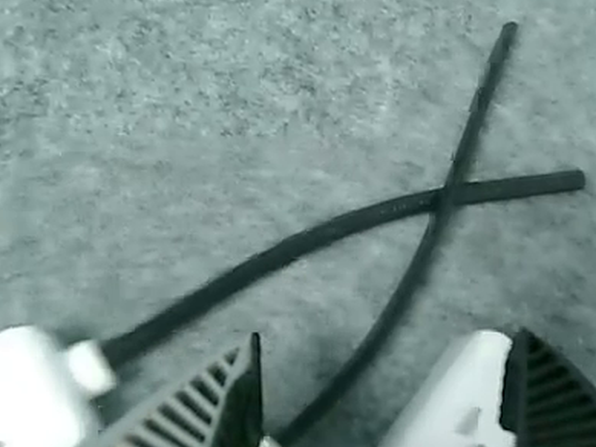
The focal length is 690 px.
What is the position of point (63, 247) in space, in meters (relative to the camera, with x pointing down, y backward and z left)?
(0.005, -0.154, 0.051)

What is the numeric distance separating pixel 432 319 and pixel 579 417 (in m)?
0.060

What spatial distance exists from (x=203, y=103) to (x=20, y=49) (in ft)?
0.141

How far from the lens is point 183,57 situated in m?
0.164

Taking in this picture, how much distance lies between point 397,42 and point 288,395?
8.8 cm

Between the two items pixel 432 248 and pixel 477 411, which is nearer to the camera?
pixel 477 411

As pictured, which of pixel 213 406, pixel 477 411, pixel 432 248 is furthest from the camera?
pixel 432 248

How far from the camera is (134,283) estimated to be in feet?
0.504

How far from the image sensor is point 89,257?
0.154m

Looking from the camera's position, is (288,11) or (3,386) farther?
(288,11)

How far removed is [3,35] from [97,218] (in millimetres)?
48

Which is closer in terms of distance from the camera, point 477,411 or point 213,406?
point 213,406

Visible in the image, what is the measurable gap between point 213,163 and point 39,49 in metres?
0.048

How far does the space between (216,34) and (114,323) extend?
0.234ft

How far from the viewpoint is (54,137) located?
159 millimetres

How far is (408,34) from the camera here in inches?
6.67

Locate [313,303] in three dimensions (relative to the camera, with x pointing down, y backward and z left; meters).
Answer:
(0.018, -0.154, -0.003)

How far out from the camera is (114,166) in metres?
0.158

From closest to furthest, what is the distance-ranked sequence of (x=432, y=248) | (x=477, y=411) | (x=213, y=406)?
(x=213, y=406)
(x=477, y=411)
(x=432, y=248)

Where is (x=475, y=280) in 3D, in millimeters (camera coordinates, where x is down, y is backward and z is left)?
(13, -158, -41)

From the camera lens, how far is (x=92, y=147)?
159 mm

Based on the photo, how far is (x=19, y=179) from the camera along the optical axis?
15.7 centimetres

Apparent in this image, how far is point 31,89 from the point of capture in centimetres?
16.1
